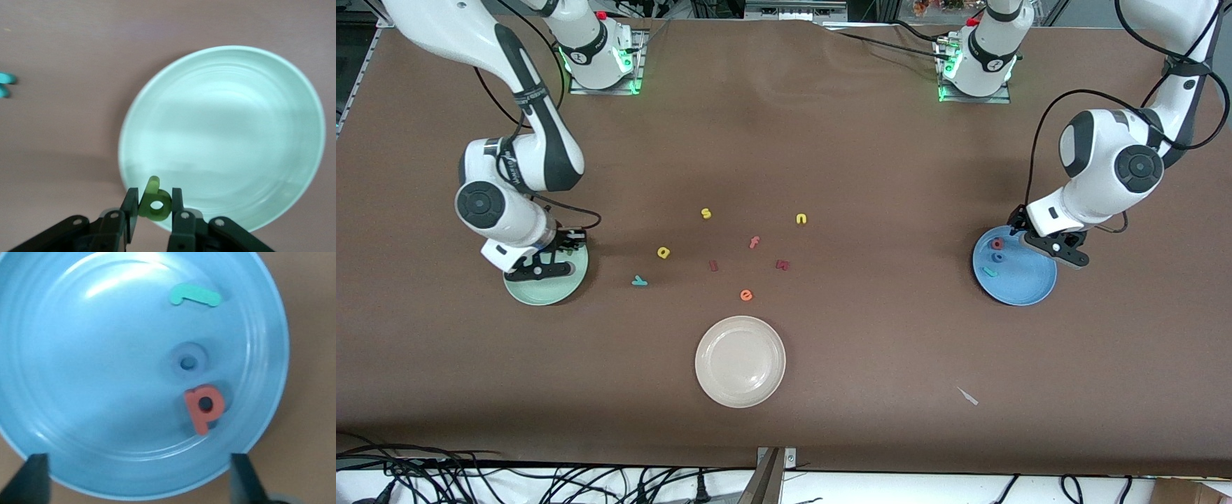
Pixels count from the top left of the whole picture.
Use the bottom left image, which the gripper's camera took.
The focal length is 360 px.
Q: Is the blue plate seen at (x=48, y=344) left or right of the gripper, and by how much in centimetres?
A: 6.7 centimeters left
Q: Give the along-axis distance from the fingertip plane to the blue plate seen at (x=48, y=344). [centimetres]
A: 8.4 centimeters
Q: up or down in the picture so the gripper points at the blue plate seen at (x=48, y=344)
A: Up
